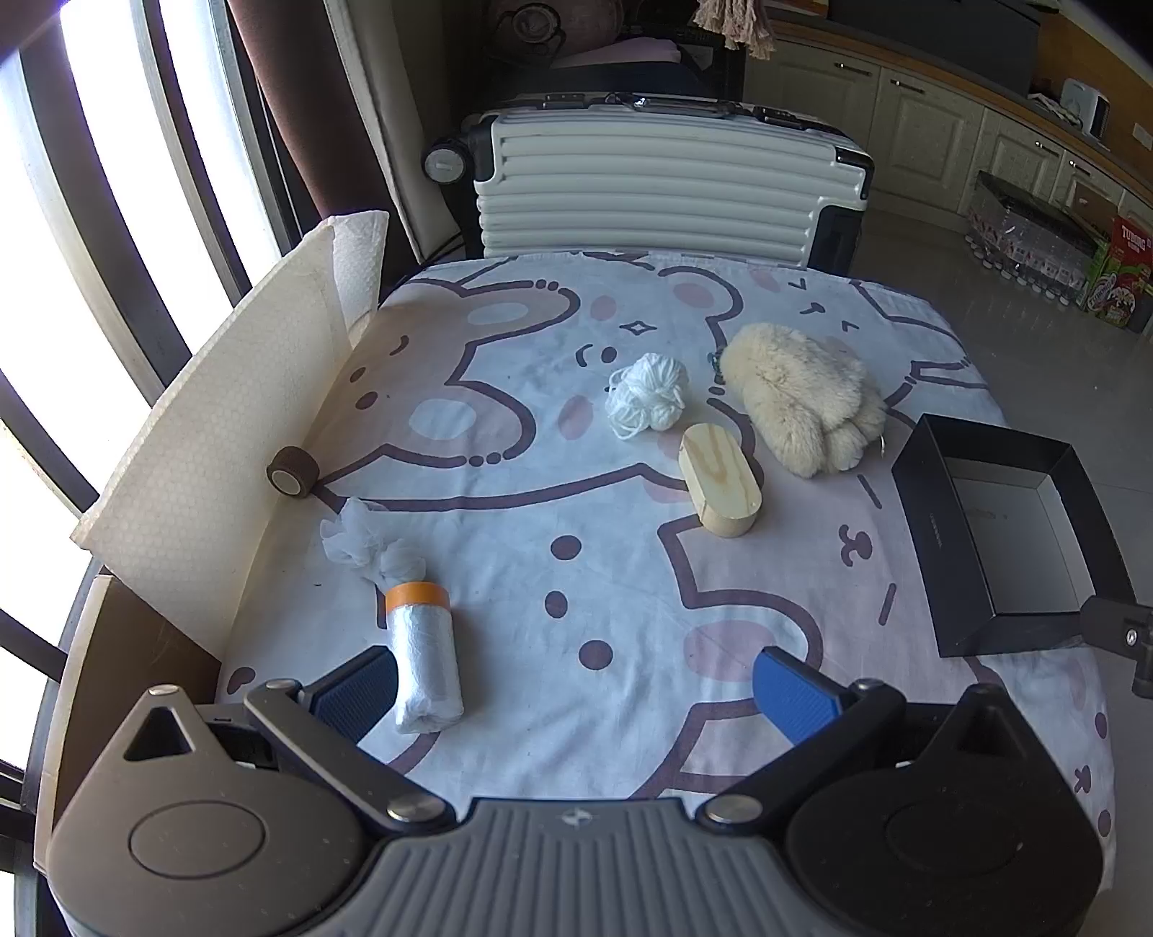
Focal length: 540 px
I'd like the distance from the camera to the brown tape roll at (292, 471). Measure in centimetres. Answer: It's roughly 41.6 centimetres from the lens.
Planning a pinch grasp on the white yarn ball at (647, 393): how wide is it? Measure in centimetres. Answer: I'd estimate 6.9 centimetres.
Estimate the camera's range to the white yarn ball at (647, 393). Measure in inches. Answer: Its depth is about 16.4 inches.
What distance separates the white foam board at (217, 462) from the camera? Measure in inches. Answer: Depth: 13.6 inches.
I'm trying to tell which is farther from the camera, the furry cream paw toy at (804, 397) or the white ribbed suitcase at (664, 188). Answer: The white ribbed suitcase sits farther back.
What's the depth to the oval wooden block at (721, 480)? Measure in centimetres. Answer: Its depth is about 38.5 centimetres.
